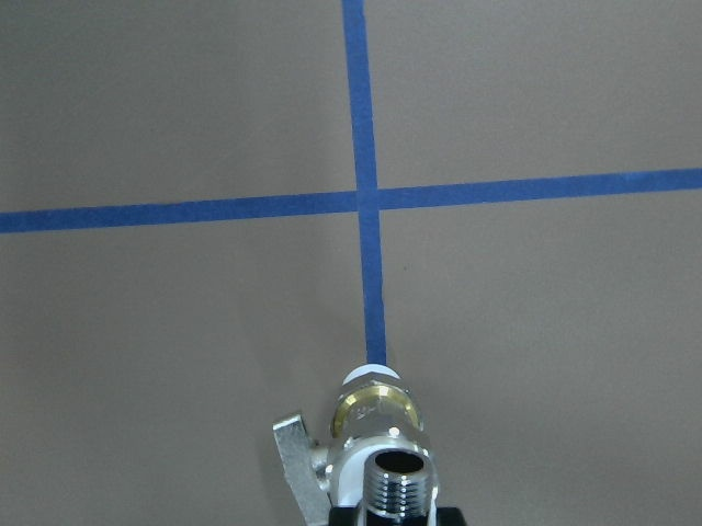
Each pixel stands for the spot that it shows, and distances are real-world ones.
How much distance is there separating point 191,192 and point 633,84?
0.213 metres

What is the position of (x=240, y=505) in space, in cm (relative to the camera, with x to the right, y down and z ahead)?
(-5.9, 13.1, 27.1)

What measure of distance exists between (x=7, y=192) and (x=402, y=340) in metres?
0.205

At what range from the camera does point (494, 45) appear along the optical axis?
23.1 centimetres

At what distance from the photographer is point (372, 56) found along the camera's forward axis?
0.232 meters

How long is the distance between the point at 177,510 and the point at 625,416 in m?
0.241

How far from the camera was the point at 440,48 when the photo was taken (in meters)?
0.231

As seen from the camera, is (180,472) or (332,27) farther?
(180,472)

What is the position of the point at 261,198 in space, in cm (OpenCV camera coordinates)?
(-4.3, -3.0, 24.3)

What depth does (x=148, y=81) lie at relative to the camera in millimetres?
234

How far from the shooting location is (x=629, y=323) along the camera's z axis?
0.829 feet

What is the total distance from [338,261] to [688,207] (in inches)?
6.72

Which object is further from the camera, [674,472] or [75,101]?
[674,472]

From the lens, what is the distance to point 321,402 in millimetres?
261

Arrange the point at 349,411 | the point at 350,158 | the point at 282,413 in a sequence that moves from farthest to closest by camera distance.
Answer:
the point at 282,413
the point at 350,158
the point at 349,411

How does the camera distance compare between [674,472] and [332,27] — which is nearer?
[332,27]

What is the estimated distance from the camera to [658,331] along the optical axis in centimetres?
25.3

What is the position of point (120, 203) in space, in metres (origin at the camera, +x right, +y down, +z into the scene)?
(-0.111, -0.028, 0.244)

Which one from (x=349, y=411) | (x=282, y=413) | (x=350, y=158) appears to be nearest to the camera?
(x=349, y=411)

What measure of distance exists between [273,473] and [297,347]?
7.1 centimetres

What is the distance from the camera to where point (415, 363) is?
0.842 ft

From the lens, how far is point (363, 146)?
0.239 m

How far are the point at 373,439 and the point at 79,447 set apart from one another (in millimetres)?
174
